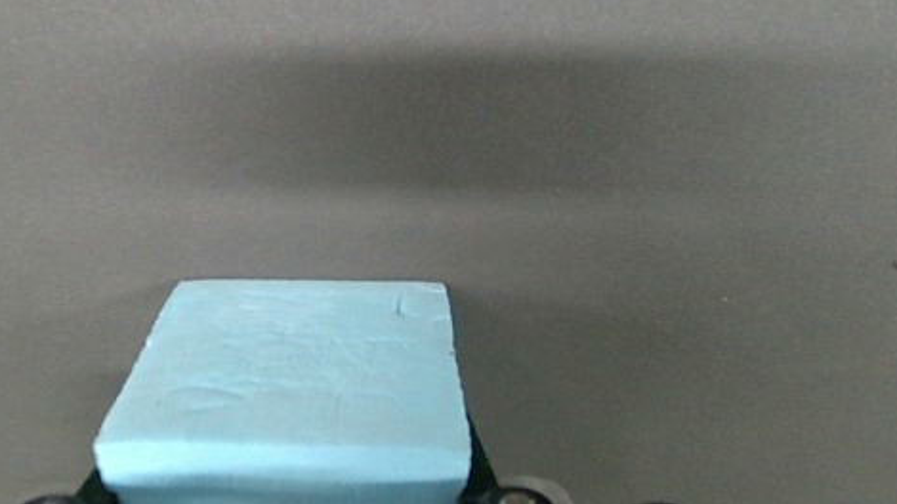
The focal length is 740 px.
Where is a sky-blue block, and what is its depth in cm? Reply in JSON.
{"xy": [283, 440], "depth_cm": 11.8}
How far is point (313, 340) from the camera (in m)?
0.144
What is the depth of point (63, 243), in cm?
16.7
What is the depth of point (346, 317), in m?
0.153
